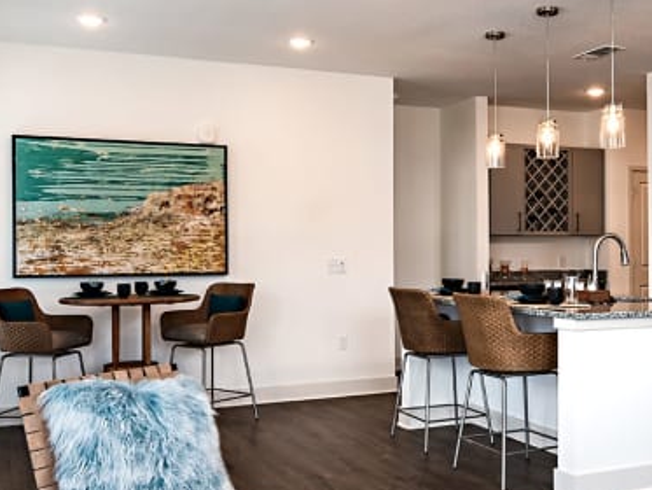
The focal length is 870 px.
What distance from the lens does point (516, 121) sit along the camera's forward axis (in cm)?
890

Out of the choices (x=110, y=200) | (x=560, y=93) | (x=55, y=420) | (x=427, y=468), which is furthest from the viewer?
(x=560, y=93)

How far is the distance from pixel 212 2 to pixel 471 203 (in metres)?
3.79

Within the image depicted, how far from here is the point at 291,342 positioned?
7.16 metres

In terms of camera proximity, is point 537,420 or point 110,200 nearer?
point 537,420

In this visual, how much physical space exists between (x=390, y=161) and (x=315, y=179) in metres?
0.69

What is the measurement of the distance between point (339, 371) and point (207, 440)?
4.52m

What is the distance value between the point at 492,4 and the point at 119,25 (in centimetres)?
246

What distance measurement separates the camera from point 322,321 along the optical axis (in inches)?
286

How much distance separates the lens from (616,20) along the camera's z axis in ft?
17.9

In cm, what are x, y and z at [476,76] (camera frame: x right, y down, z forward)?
(130, -145, 739)

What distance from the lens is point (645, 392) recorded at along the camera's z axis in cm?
422

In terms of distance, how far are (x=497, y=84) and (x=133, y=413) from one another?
5786mm

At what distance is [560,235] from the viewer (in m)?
8.88

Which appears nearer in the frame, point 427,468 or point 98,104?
point 427,468

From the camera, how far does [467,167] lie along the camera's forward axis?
837 centimetres

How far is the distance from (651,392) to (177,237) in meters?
3.82

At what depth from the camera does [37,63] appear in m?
6.46

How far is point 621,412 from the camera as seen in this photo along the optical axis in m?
4.16

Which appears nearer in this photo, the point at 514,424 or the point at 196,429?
the point at 196,429

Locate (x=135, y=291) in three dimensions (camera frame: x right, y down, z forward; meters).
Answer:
(-1.37, 0.34, 6.48)

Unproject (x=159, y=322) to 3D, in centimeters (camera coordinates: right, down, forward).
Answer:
(-120, 57, 649)

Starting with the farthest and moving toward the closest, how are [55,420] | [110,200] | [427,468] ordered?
[110,200] → [427,468] → [55,420]
